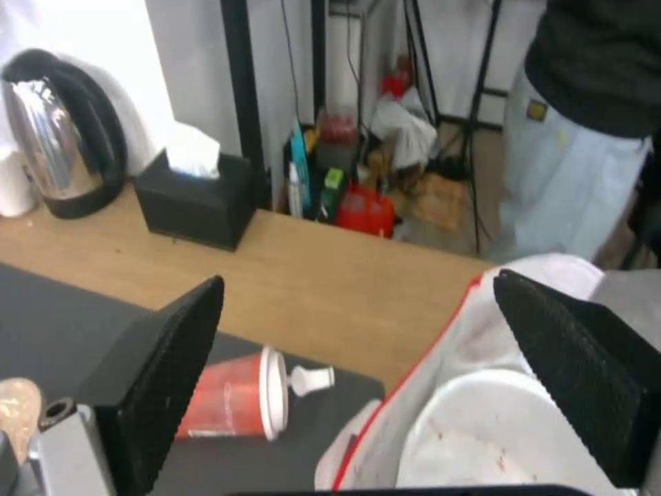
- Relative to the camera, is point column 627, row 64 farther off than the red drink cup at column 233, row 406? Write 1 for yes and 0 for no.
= 1
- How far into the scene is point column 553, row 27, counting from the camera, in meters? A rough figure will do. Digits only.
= 0.70
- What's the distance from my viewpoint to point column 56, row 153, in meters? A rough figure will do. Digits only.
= 0.66
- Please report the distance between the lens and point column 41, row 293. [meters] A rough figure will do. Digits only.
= 0.61
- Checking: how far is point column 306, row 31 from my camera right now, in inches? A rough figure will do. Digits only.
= 47
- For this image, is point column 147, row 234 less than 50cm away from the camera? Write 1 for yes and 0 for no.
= 0
